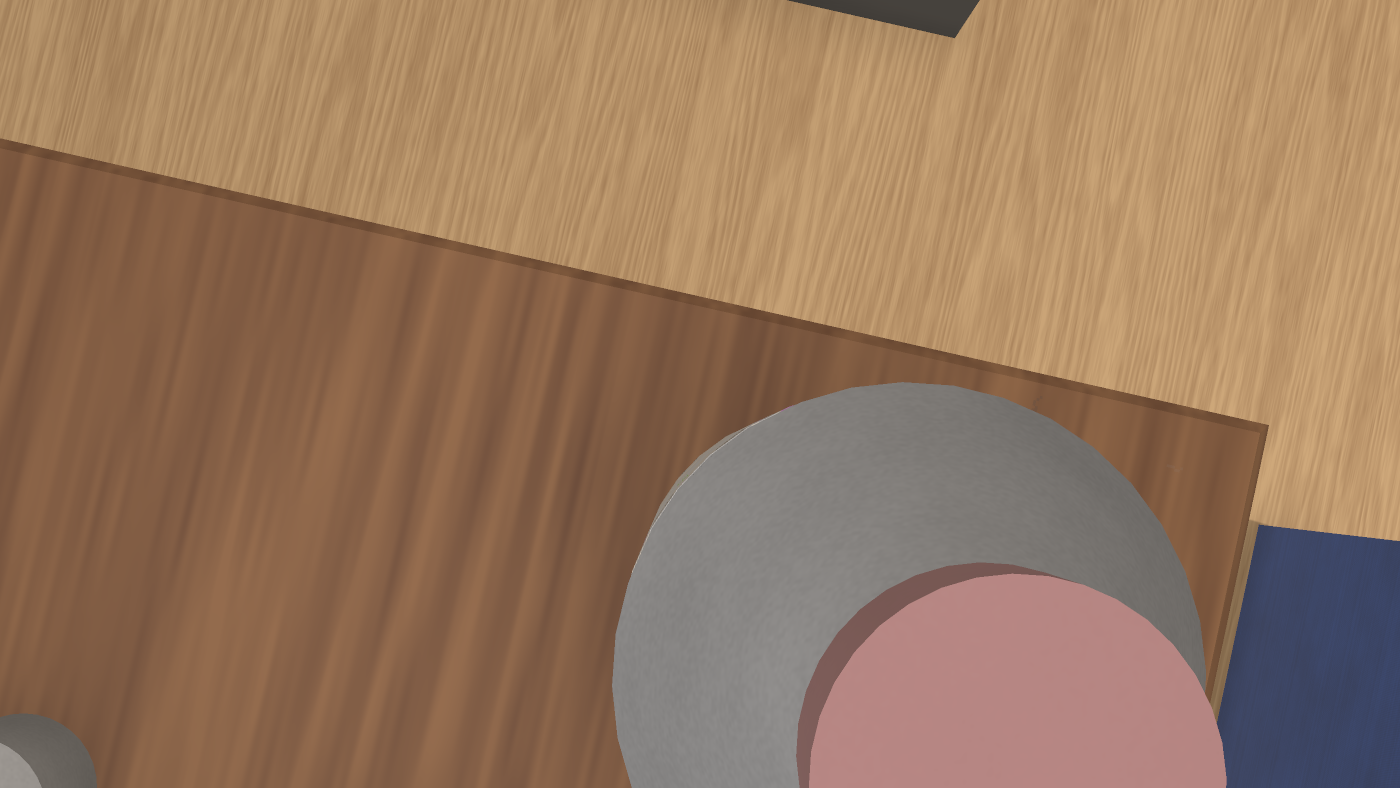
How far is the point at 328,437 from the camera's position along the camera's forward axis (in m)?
0.306

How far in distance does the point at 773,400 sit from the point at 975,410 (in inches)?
5.31

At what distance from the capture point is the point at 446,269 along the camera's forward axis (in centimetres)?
30.7

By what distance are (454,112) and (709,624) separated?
3.164ft

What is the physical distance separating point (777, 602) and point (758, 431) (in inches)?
1.14

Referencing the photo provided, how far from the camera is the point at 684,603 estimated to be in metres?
0.165

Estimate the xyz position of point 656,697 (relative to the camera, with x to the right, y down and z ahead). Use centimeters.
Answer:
(-0.4, 3.0, 16.7)

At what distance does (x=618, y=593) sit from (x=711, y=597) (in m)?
0.146

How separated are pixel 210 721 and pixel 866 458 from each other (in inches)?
7.22

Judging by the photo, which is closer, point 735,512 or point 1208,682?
point 735,512

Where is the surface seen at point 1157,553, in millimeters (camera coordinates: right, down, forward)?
(47, 16, 171)

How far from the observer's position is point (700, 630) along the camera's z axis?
16.0 centimetres

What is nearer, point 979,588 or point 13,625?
point 979,588

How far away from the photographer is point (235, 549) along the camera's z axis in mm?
305

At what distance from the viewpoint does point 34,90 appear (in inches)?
42.73

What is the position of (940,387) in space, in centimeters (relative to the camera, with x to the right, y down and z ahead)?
(2.5, -0.1, 17.7)

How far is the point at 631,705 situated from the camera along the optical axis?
172 millimetres

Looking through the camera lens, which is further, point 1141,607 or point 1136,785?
point 1141,607

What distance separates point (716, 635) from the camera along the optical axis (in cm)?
15.8

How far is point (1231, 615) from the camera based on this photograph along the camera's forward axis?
1082 millimetres

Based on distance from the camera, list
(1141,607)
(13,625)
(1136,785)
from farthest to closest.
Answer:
(13,625)
(1141,607)
(1136,785)

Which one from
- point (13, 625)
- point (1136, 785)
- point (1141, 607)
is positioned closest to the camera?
point (1136, 785)

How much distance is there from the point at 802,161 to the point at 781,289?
0.084 m
